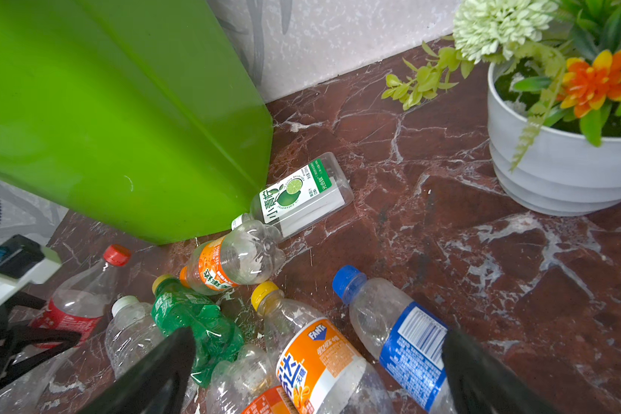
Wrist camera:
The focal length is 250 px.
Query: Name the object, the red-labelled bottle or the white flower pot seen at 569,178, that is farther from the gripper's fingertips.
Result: The red-labelled bottle.
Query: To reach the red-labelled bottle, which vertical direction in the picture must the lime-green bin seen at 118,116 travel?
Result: Down.
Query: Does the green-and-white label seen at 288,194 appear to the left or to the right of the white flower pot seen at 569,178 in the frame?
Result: Left.
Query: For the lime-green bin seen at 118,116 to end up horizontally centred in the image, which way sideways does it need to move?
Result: Right.
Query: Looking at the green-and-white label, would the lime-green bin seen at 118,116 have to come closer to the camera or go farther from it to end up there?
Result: Farther.
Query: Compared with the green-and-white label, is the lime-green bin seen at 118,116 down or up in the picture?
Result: Up.
